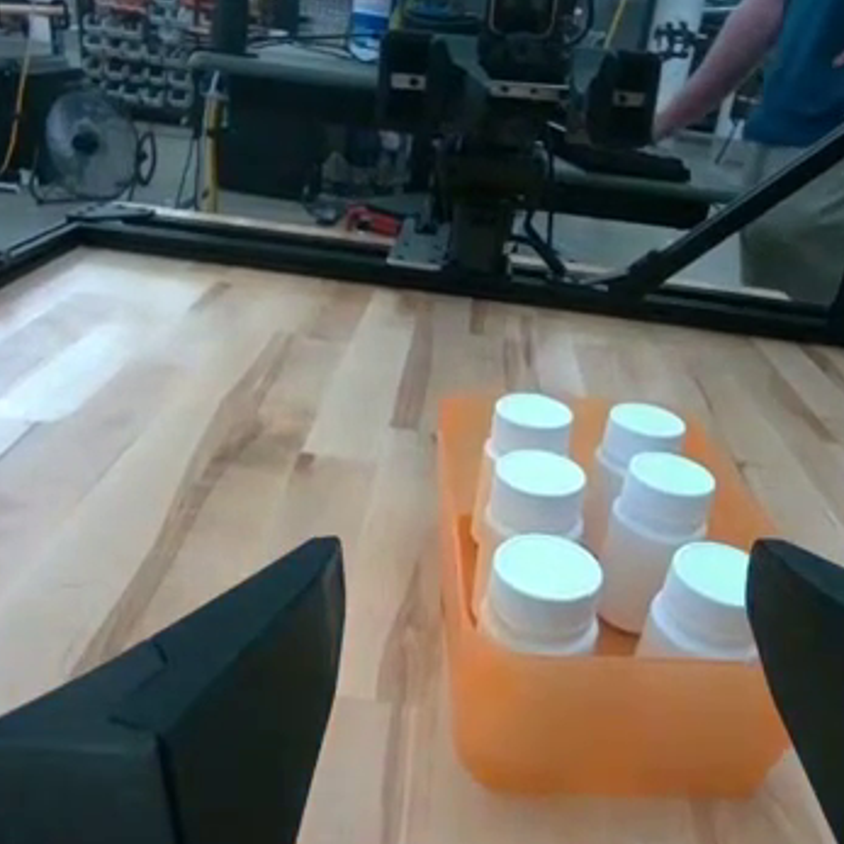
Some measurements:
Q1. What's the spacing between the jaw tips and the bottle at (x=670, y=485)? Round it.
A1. 22 centimeters.

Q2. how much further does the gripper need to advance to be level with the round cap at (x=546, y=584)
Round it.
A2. 12 centimeters.

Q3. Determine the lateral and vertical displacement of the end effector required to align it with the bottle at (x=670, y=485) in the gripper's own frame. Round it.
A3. Shift 7 centimeters to the right and 7 centimeters down.

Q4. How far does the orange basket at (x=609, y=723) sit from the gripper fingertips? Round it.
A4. 17 centimeters.

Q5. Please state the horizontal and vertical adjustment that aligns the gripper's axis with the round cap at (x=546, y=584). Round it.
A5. Right 1 centimeter / down 7 centimeters.

